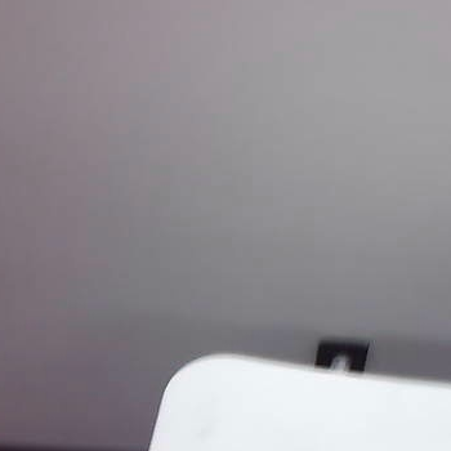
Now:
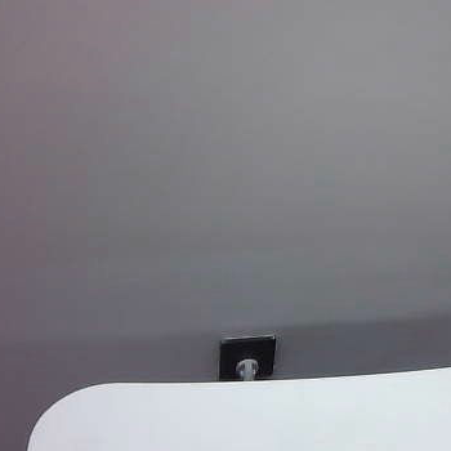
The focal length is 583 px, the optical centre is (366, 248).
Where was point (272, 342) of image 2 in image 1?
[366, 345]
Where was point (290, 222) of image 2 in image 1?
[397, 236]
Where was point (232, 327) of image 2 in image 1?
[328, 326]
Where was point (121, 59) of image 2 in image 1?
[271, 79]
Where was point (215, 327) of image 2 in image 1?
[313, 325]
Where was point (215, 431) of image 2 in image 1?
[313, 411]
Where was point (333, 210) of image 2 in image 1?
[437, 230]
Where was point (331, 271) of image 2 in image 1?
[429, 286]
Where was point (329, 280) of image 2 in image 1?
[425, 295]
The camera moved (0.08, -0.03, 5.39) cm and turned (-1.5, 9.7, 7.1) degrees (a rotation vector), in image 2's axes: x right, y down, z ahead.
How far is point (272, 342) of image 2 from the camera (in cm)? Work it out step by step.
Same point in image 1: (366, 345)
Lens distortion: small
Corrected for the turn = (366, 345) rotated by (1.5, -9.7, -7.1) degrees = (278, 336)
Parallax in x = 278 - 272 = 6 px, too small to triangulate
Estimated depth ≈ 94.5 cm
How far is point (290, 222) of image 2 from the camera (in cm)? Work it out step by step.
Same point in image 1: (397, 236)
Lens distortion: small
Corrected for the turn = (397, 236) rotated by (1.5, -9.7, -7.1) degrees = (296, 223)
Parallax in x = 296 - 290 = 6 px, too small to triangulate
Estimated depth ≈ 82.5 cm
